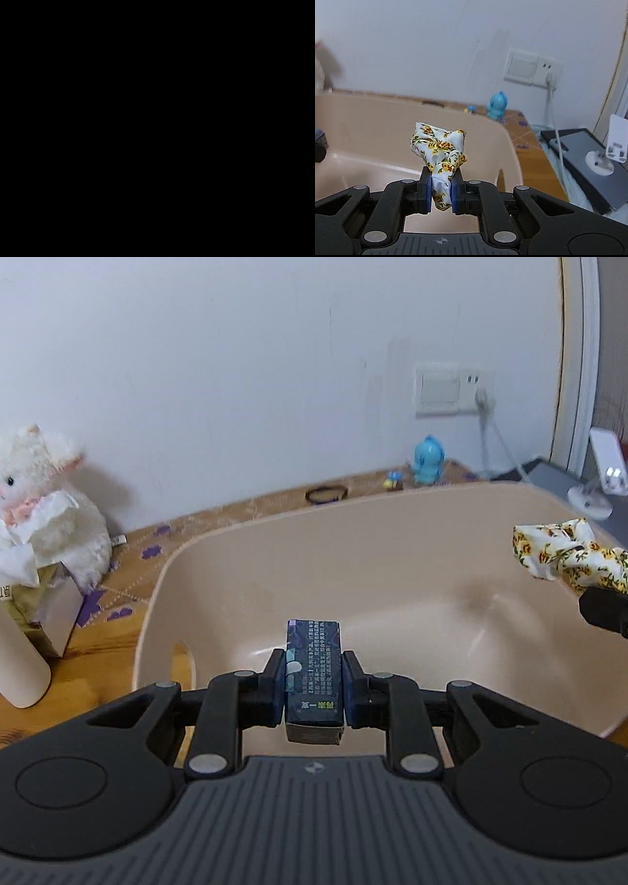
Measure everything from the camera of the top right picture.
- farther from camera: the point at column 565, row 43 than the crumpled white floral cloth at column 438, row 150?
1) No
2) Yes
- 2
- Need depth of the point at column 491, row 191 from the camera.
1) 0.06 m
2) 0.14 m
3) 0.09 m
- 3
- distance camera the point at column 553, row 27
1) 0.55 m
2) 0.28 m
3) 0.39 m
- 1
